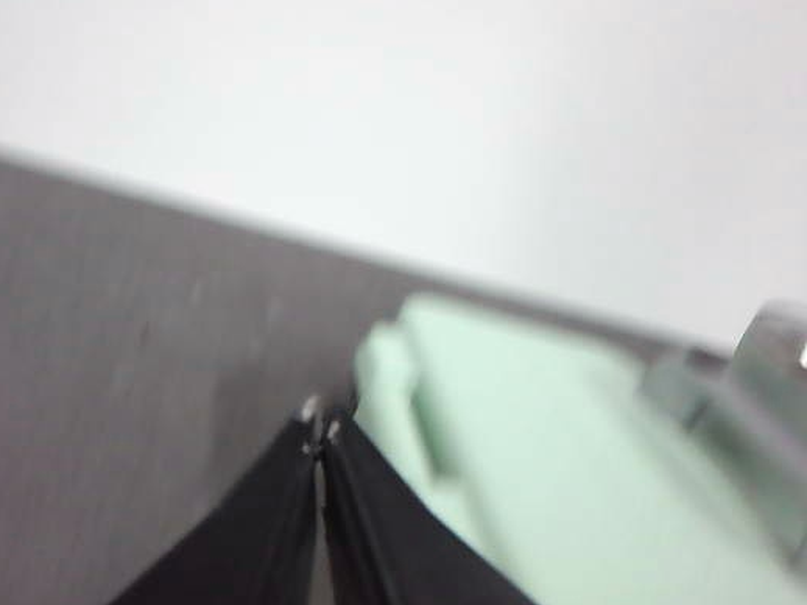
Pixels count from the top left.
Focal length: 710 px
Does the griddle cover at (542,477) lie closer than 0.4 metres to the tips of the claw? Answer: yes
